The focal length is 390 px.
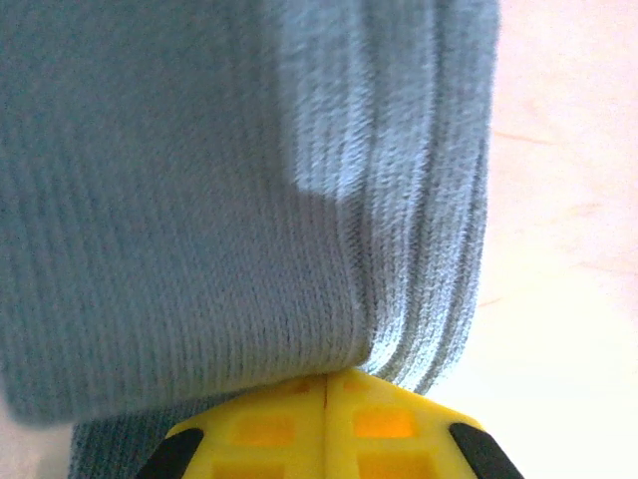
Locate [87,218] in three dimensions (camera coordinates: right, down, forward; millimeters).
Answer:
(-37, -3, 62)

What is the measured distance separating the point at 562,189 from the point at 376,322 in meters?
0.05

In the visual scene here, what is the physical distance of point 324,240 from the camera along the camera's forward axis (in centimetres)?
7.6

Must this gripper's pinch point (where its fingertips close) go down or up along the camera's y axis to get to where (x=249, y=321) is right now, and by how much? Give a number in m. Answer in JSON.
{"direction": "up", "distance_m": 0.020}

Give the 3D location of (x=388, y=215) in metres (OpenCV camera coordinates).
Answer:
(0.013, -0.005, 0.076)

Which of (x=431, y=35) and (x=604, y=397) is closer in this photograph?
(x=431, y=35)

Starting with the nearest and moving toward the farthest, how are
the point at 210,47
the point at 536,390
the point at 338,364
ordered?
1. the point at 210,47
2. the point at 338,364
3. the point at 536,390

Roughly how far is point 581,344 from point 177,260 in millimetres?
120

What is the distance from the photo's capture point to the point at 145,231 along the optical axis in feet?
0.21

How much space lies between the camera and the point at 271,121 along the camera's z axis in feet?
0.21

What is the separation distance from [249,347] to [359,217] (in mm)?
32

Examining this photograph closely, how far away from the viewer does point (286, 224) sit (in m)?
0.07

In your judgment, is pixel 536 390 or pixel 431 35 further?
pixel 536 390

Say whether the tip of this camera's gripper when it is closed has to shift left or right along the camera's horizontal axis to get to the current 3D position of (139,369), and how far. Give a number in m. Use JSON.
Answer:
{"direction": "left", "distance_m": 0.033}

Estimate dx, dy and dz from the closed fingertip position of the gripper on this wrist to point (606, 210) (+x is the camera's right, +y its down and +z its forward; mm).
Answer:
(68, -42, 0)

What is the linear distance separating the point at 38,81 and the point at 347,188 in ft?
0.17

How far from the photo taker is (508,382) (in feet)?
0.38

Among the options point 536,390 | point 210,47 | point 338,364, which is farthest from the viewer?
point 536,390

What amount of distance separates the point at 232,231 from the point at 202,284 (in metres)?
0.01

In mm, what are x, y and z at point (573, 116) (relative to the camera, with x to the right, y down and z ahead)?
(52, -25, 79)

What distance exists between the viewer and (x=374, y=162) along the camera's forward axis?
0.07m

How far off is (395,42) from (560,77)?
3.5 cm

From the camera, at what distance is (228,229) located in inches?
2.76

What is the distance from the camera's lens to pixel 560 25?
2.71 inches

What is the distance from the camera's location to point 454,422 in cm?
6.4

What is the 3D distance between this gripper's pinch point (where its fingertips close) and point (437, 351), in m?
0.03

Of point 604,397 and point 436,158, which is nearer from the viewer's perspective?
point 436,158
